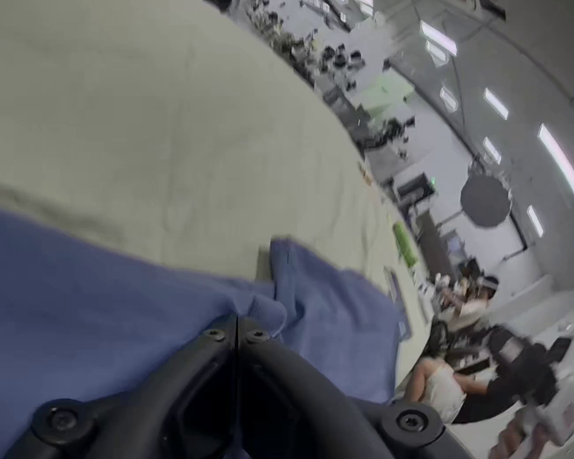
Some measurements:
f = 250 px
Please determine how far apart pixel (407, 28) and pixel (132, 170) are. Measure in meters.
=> 8.590m
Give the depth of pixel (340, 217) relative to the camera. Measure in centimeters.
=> 40.5cm
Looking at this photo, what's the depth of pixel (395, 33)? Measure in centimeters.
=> 540.9cm
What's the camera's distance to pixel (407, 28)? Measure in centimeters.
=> 524.9cm
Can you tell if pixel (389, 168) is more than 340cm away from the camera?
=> yes
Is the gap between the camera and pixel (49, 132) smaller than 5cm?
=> no
